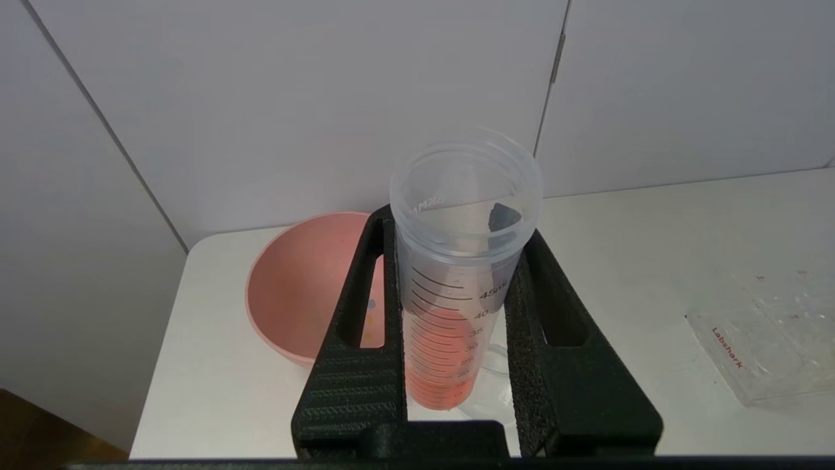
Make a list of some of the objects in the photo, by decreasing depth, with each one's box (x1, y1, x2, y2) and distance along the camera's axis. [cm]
pink bowl: [245, 212, 384, 367], 39.7 cm
clear plastic box: [687, 270, 835, 405], 34.3 cm

